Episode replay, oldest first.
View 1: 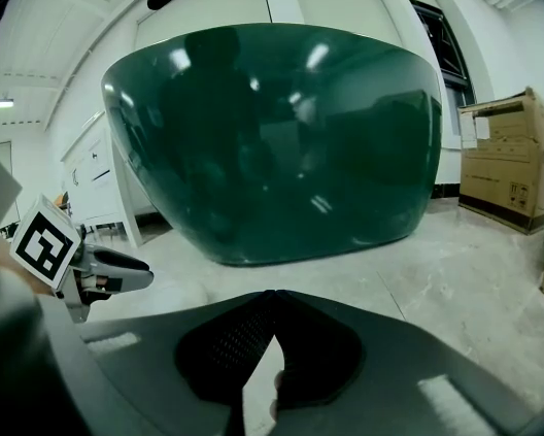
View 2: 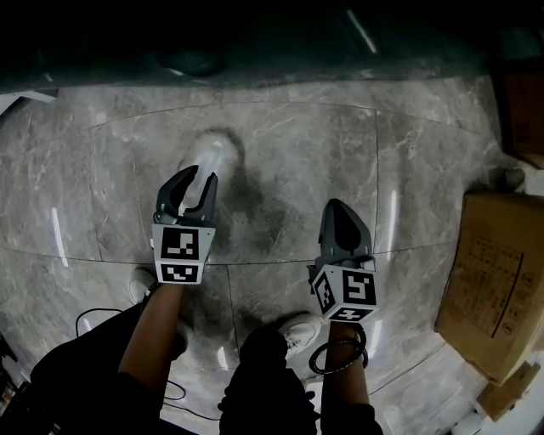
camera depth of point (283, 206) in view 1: 313mm
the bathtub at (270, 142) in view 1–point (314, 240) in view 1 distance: 243mm
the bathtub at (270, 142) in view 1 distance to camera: 245mm
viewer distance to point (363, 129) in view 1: 231mm
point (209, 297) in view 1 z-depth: 317mm
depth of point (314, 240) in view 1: 366mm
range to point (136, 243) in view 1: 674mm
